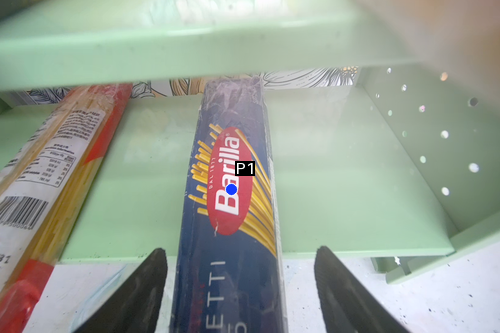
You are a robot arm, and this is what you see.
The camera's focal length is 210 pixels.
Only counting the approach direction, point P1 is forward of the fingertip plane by 2 inches.
